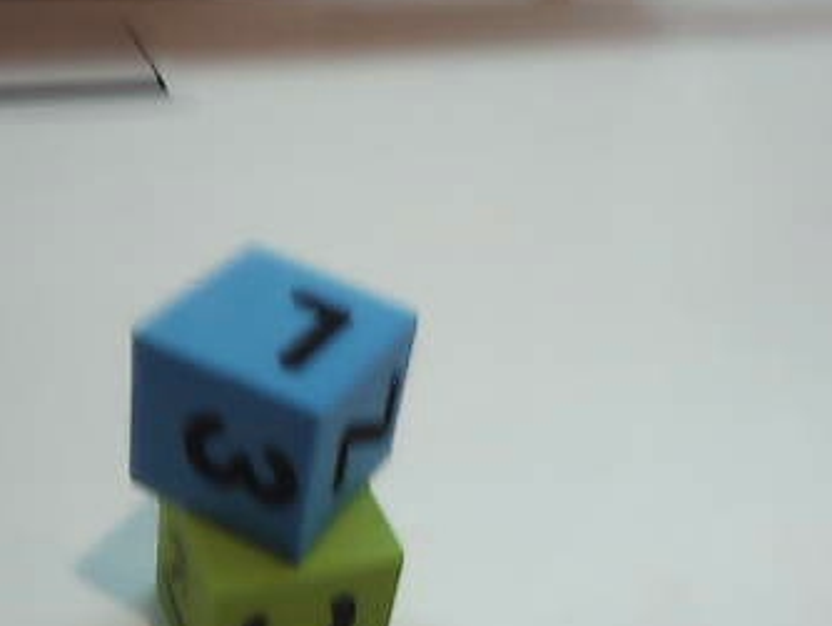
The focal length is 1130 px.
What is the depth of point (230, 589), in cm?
26.5
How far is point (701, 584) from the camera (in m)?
0.356
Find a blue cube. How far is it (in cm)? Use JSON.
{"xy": [267, 375], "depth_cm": 25.1}
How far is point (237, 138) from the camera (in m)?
0.553
